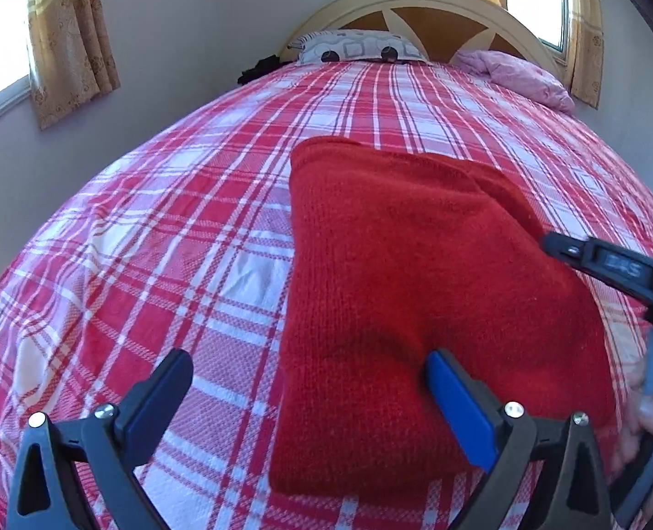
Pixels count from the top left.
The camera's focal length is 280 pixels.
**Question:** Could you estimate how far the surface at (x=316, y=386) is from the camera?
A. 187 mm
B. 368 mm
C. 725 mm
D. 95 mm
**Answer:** D. 95 mm

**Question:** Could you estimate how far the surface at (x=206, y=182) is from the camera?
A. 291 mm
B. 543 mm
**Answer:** A. 291 mm

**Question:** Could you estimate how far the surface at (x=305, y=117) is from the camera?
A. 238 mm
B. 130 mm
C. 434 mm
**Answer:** C. 434 mm

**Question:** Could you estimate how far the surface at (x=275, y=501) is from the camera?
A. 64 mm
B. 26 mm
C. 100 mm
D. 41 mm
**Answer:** C. 100 mm

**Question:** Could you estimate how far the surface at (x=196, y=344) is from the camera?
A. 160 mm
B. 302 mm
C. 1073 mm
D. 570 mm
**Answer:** A. 160 mm

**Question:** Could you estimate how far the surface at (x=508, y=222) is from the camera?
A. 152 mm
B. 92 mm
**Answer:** A. 152 mm

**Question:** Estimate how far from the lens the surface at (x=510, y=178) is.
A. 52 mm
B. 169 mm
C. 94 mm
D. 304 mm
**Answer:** D. 304 mm

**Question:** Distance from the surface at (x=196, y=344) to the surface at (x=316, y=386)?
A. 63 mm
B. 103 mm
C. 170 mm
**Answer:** B. 103 mm

